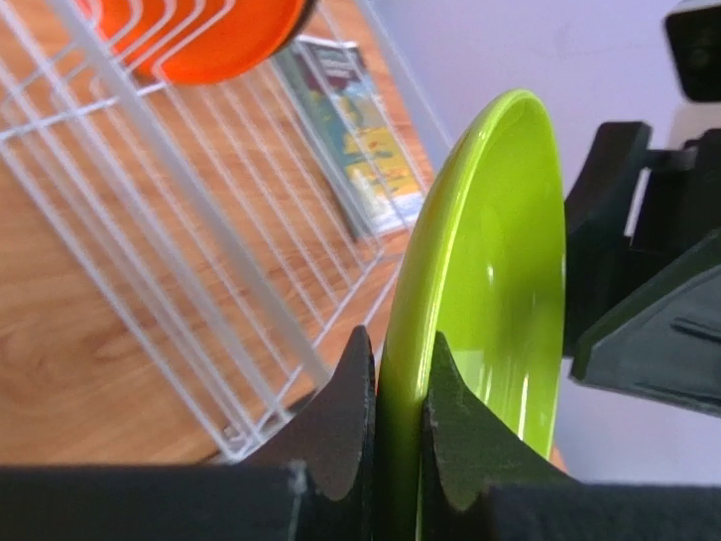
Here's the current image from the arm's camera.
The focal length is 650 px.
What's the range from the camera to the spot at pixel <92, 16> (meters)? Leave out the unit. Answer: 0.403
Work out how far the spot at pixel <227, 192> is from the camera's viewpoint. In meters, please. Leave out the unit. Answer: 0.463
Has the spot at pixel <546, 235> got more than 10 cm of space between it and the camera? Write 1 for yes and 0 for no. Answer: 1
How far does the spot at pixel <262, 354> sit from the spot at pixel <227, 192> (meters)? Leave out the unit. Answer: 0.120
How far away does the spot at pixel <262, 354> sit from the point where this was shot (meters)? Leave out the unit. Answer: 0.426
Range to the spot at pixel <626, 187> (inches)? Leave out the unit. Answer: 9.7
